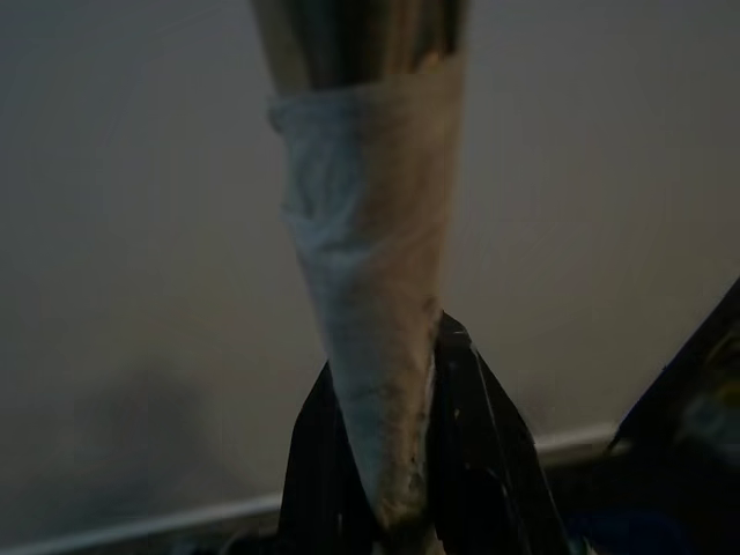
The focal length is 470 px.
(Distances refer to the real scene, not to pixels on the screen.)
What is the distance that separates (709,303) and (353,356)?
67.3cm

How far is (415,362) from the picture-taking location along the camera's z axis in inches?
2.38

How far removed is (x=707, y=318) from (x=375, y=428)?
2.278 ft

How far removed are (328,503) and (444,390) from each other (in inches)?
0.93

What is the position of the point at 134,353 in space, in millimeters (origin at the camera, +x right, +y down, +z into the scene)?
(-207, 67, 412)

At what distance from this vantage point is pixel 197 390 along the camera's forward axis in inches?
18.11

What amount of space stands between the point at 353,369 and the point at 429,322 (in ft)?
0.04

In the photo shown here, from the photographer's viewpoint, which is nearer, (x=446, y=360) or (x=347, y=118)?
(x=347, y=118)

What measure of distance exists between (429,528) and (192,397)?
0.44 metres

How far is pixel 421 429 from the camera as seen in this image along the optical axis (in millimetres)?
66

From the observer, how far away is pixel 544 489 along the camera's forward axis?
63mm

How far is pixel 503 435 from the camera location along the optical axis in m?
0.07

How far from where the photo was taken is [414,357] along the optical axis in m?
0.06

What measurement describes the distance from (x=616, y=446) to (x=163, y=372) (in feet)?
2.47

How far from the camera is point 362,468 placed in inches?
2.64

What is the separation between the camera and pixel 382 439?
0.211 ft

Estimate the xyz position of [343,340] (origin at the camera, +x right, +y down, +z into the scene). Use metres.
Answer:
(-0.004, 0.008, 0.060)

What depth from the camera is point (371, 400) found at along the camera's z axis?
0.204ft

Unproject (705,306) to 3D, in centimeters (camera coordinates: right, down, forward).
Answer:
(41.7, 3.8, 58.8)
